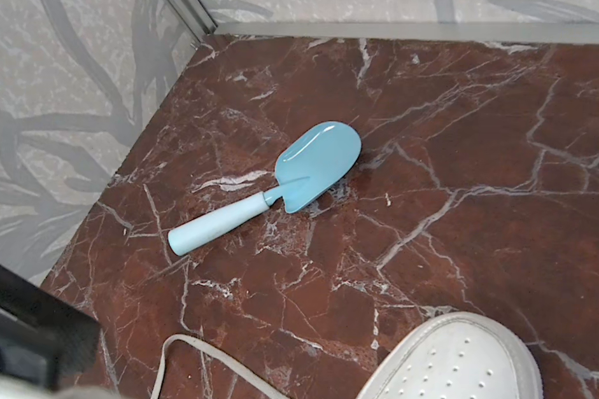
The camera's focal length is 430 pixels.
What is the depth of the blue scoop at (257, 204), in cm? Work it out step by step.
Physical span ≈ 17.8 cm
Edge pixels: (200, 246), (356, 132)
Span in the image = √((356 − 200)² + (246 − 132)²) = 193 px
Distance from the camera = focal length × physical span ÷ span in the image = 430 × 17.8 ÷ 193 = 39.7 cm
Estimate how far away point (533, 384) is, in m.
0.221
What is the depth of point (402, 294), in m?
0.312
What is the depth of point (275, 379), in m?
0.334
